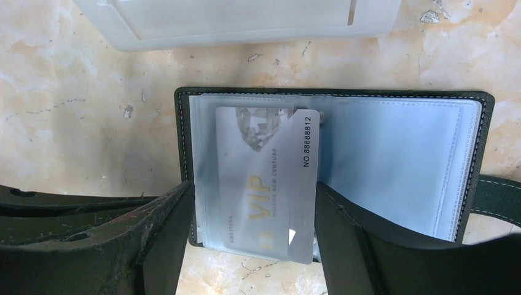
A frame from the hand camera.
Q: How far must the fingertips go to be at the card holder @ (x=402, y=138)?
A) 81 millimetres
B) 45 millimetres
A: A
